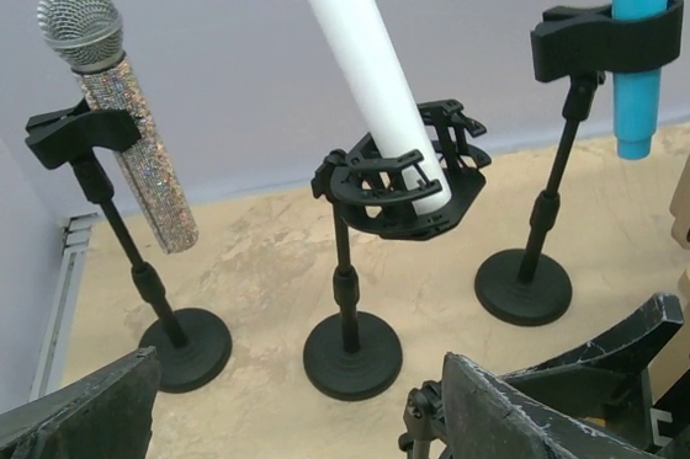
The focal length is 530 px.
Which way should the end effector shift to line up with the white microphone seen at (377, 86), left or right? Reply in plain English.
To line up with the white microphone seen at (377, 86), the gripper must shift right.
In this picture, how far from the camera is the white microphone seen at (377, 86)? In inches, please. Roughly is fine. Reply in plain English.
The white microphone seen at (377, 86) is at a depth of 12 inches.
